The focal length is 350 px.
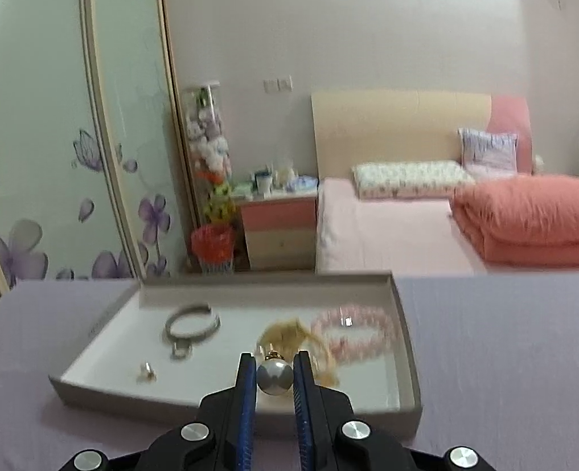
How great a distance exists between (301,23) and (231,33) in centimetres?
45.2

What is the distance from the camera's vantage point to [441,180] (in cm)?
173.8

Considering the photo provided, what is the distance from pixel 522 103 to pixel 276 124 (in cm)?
171.9

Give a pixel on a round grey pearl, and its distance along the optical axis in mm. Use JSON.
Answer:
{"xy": [274, 376], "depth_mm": 118}

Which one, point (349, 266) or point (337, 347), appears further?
point (349, 266)

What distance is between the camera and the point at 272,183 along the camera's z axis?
2156 millimetres

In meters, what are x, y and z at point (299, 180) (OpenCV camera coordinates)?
(0.064, -0.338, 2.156)

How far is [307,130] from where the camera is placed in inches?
87.12

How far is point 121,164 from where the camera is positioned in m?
1.576

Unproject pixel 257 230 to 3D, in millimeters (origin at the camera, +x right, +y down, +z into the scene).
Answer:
(-193, -32, 2100)

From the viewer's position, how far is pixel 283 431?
0.743 feet

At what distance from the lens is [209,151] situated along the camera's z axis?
2107 mm

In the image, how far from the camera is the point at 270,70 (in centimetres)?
210.2

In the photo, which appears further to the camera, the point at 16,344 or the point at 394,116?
the point at 394,116

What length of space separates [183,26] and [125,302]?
2.282 metres

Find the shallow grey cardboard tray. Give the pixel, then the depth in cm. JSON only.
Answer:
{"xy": [406, 338], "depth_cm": 28.6}

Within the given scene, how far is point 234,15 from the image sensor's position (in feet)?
6.507

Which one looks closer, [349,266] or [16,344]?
[16,344]

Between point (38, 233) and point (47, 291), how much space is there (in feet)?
2.307
